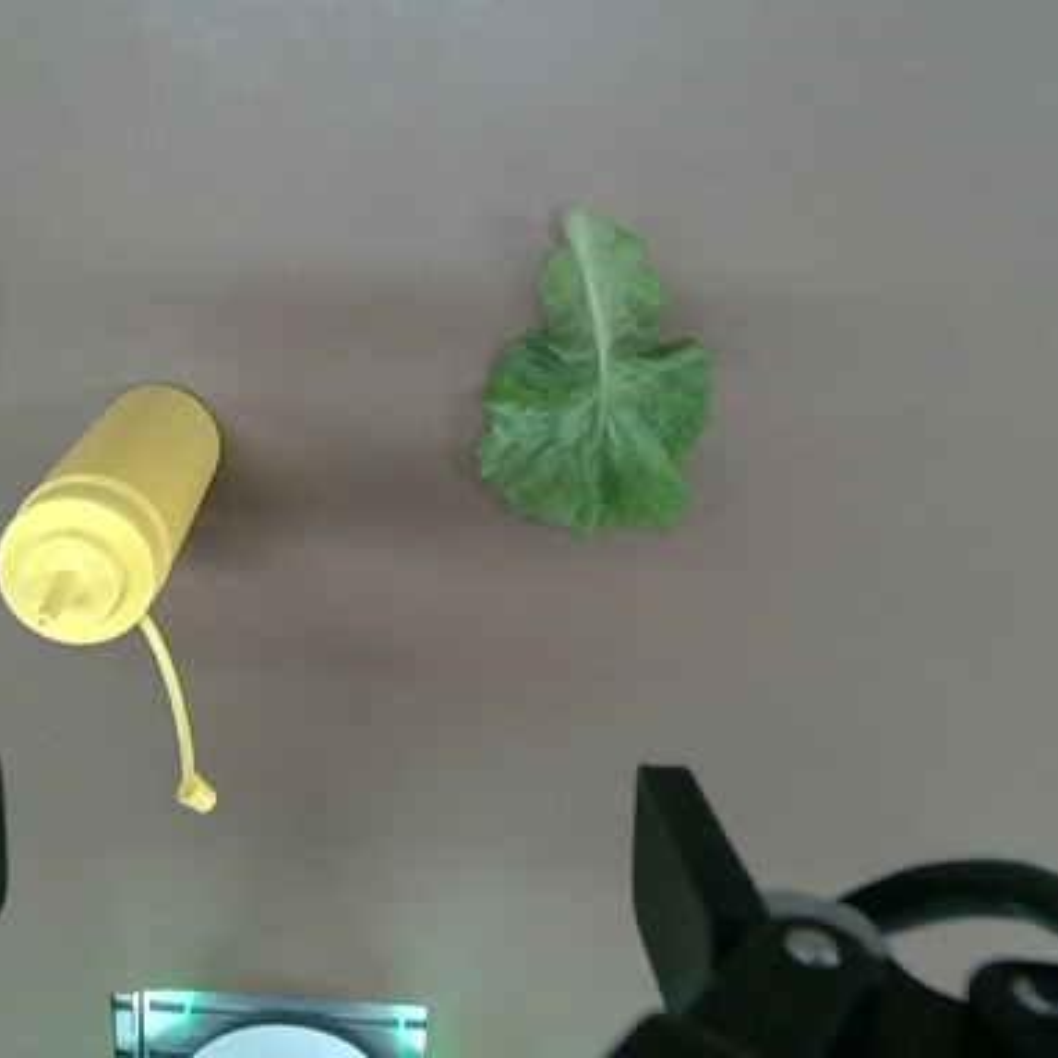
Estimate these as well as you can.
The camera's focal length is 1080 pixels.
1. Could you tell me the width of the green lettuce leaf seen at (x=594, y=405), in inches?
about 4.2 inches
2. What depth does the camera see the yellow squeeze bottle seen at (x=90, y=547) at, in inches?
about 15.6 inches
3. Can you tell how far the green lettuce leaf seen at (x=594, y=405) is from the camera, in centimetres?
about 53.7 centimetres
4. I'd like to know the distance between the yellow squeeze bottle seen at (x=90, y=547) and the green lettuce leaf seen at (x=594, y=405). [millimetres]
about 259 millimetres
